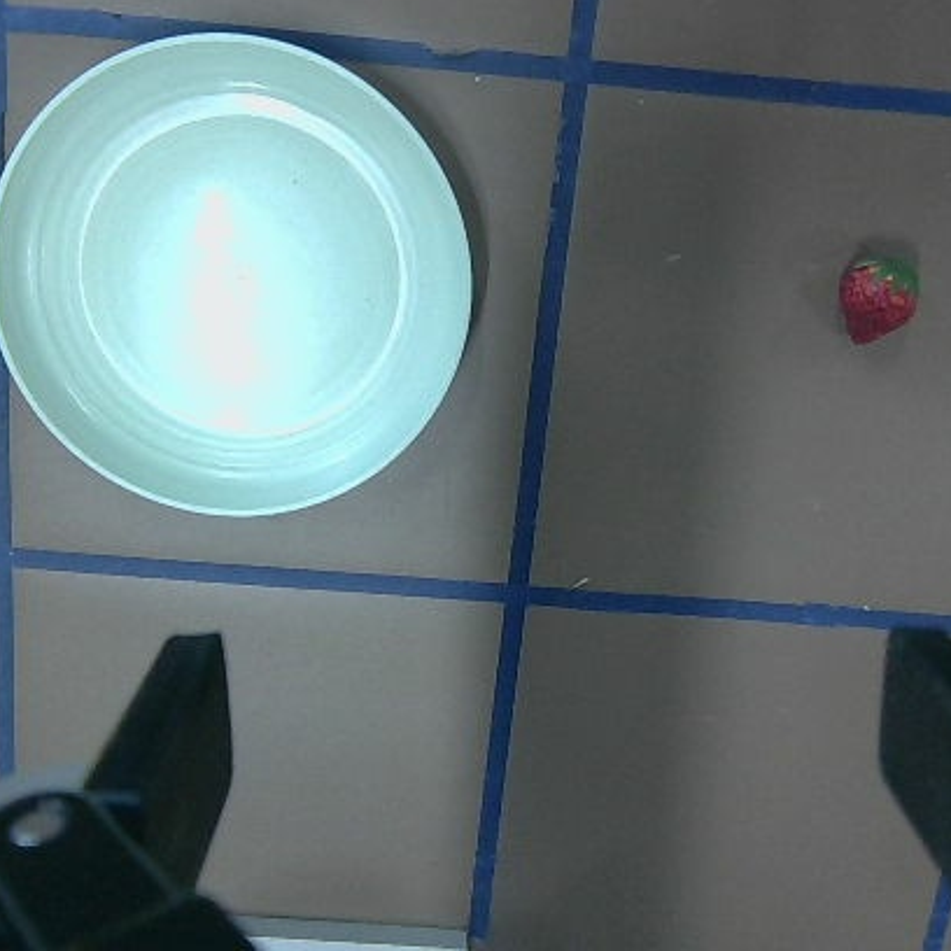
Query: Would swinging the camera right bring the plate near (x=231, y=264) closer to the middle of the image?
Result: no
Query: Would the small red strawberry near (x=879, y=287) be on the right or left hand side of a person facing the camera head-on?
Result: left
